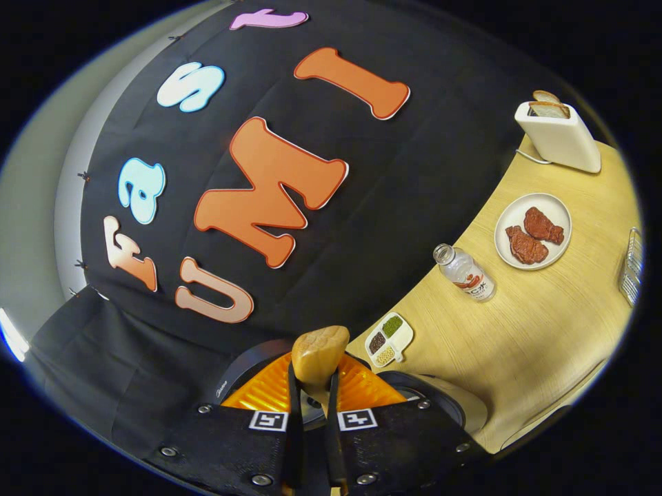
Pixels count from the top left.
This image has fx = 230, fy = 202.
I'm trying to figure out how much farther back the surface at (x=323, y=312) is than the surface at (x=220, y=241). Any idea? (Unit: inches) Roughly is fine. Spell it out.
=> five inches
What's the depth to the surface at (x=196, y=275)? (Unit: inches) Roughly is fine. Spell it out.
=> twenty-five inches
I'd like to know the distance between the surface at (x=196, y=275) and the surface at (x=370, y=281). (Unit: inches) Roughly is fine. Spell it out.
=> twenty-two inches
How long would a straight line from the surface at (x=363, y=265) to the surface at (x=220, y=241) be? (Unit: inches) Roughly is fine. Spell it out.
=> sixteen inches
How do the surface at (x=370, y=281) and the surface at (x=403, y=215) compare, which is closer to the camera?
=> the surface at (x=403, y=215)
